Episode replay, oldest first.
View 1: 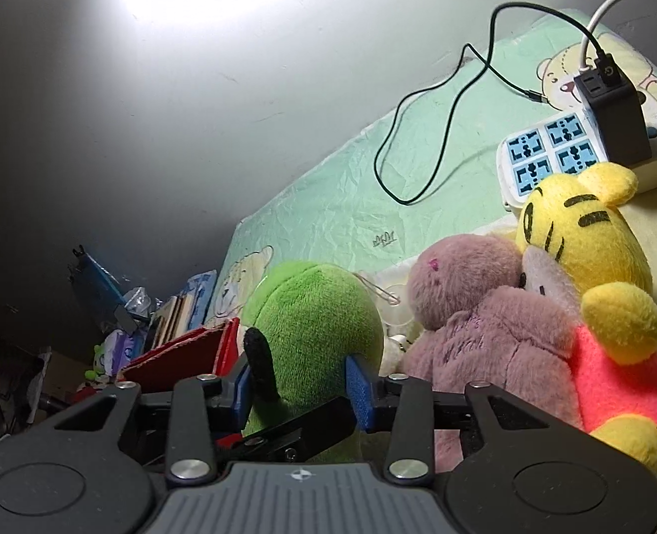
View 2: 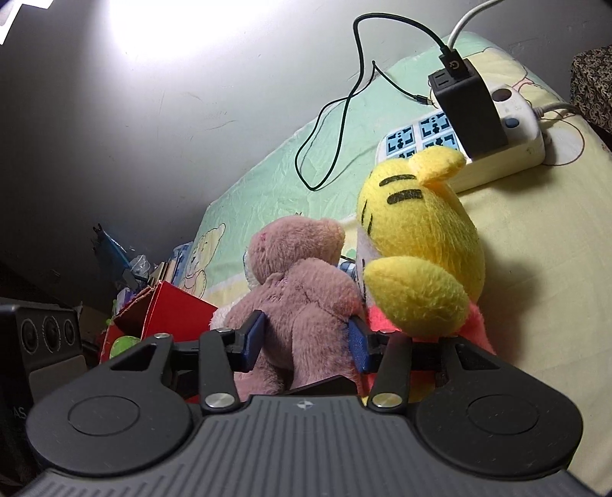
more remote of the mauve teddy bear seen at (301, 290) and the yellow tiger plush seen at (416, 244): mauve teddy bear
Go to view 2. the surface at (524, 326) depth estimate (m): 0.136
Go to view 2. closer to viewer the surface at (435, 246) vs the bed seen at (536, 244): surface at (435, 246)
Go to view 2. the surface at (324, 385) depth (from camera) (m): 0.101
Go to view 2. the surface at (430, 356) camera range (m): 0.083
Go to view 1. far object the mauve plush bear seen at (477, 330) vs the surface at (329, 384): mauve plush bear seen at (477, 330)
